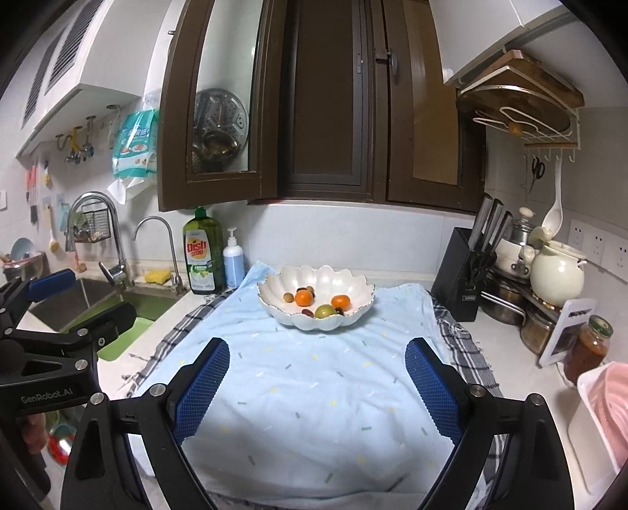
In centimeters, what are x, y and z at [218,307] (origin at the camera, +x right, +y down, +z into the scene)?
(-26.0, 9.8, 59.0)

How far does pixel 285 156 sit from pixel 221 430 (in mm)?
792

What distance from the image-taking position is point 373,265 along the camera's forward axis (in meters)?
0.720

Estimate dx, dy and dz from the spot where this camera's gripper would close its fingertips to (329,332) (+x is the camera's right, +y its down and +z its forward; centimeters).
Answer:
(2.5, 10.1, 38.8)

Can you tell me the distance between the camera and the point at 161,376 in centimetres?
34.0

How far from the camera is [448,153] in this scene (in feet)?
2.110

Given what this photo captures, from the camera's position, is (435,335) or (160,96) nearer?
(435,335)

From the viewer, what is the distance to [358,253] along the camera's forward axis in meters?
0.709

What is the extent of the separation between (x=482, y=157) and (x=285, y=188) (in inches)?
27.67

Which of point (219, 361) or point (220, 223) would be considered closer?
point (219, 361)

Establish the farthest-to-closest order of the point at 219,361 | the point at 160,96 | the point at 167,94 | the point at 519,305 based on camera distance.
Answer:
the point at 160,96 > the point at 519,305 > the point at 167,94 > the point at 219,361

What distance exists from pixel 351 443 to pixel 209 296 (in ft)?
1.823

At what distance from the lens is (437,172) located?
669mm

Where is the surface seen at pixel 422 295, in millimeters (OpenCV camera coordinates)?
(294, 71, 632)

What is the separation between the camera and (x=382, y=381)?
14.87 inches

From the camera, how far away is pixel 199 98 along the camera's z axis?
1.733 feet

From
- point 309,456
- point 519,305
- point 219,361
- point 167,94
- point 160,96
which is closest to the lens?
point 219,361

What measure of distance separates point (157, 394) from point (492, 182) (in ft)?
2.947

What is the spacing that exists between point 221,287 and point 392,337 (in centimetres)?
49.8

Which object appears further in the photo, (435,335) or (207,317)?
(207,317)

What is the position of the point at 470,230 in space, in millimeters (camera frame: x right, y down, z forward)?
(399, -104, 538)

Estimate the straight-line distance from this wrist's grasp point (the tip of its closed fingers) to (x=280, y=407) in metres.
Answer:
0.266

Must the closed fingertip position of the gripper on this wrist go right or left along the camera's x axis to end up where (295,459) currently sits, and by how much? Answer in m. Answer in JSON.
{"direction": "left", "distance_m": 0.029}

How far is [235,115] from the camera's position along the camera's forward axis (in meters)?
0.564

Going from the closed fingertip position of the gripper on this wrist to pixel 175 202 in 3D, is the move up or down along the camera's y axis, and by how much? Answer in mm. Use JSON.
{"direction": "up", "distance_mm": 185}

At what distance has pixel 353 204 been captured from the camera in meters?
0.681

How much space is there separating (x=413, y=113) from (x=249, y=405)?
855 millimetres
